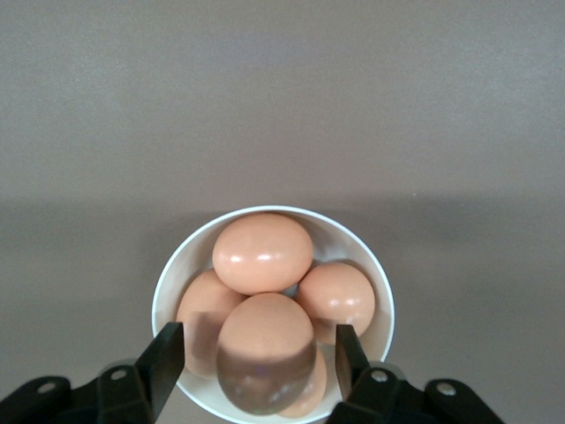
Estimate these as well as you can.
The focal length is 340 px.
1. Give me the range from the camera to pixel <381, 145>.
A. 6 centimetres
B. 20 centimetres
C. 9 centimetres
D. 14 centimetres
B
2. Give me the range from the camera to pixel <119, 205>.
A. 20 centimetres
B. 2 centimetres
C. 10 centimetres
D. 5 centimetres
A
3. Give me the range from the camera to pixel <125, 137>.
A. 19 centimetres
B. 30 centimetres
A
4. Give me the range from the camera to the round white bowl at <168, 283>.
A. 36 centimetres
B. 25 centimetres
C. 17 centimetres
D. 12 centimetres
C
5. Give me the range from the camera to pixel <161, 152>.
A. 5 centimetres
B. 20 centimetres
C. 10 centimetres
B
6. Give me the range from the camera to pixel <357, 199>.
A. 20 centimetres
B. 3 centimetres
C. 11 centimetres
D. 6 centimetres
A
